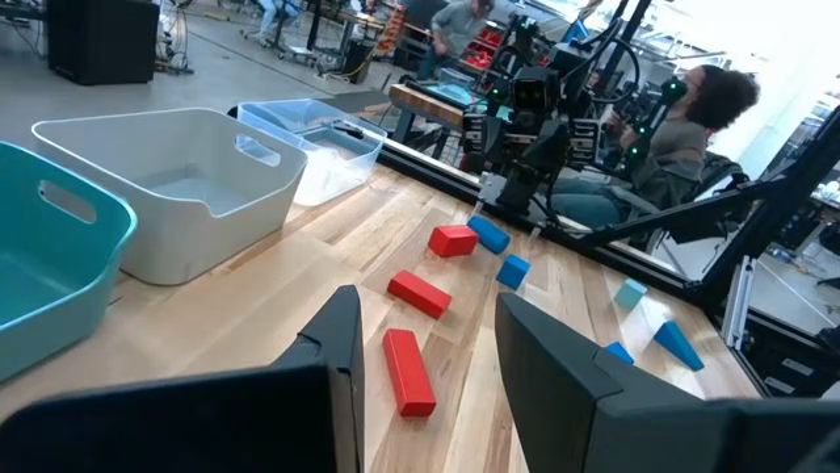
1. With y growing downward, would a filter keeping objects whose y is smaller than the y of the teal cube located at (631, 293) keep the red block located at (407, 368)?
no
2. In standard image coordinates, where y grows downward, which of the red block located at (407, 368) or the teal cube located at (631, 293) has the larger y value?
the red block
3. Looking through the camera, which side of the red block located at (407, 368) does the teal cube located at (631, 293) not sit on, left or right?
left
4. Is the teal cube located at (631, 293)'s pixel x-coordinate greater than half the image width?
yes
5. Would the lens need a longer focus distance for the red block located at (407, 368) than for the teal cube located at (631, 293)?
no
